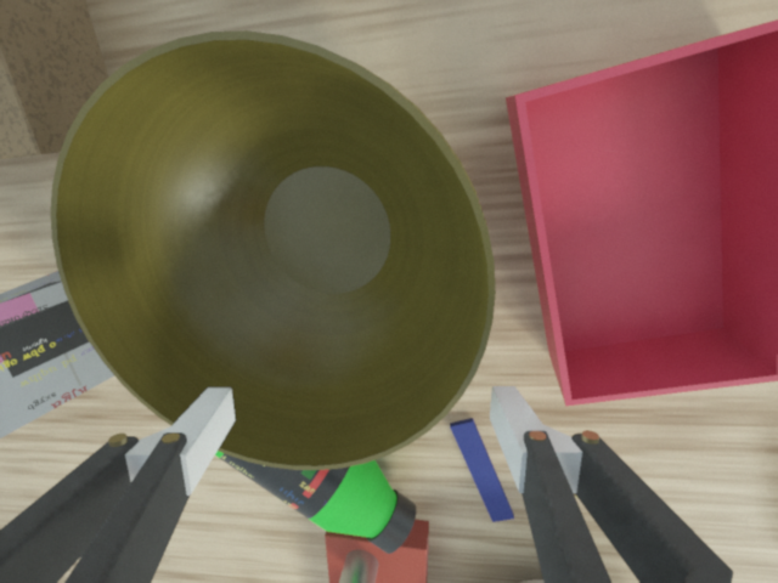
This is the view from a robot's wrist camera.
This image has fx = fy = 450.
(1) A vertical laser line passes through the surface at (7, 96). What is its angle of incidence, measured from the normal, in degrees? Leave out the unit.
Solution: 1
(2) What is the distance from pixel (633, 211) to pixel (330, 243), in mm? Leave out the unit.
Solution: 135
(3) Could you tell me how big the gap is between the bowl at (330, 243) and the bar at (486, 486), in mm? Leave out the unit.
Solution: 66
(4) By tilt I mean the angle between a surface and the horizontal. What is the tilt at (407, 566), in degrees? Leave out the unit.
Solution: 0
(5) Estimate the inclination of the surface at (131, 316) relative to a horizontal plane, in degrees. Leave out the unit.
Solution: 81
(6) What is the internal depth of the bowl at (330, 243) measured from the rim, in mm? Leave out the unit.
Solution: 74
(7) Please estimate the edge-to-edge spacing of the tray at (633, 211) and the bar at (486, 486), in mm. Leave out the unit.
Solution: 55
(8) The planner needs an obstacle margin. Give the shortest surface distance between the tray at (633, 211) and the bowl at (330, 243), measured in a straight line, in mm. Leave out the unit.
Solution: 21
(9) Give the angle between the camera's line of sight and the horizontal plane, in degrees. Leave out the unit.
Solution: 66
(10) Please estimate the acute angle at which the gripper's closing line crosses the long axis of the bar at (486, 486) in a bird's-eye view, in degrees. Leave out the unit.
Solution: 67
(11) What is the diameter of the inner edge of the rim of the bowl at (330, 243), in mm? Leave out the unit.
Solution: 146
